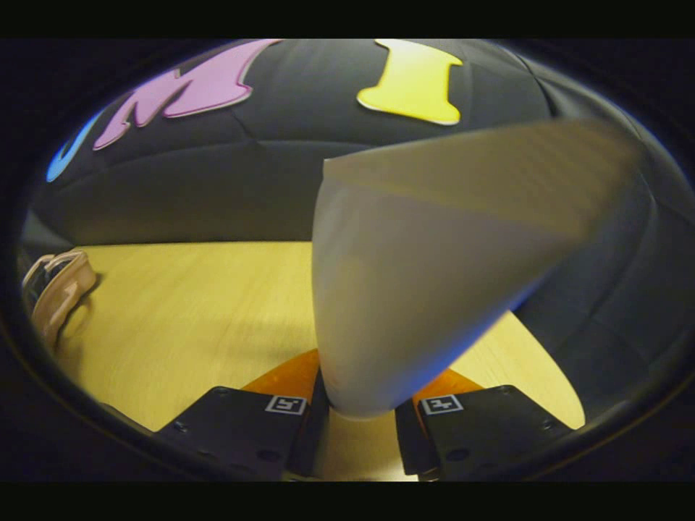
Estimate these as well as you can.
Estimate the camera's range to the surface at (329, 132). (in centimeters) Maybe 25.6 centimeters.
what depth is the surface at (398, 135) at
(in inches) Close to 10.5 inches.
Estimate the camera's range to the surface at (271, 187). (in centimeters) Maybe 30.1 centimeters.
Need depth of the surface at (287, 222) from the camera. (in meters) Depth: 0.350 meters.
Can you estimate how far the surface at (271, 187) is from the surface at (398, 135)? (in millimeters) About 211 millimeters.
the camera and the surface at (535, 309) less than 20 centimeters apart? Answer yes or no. No
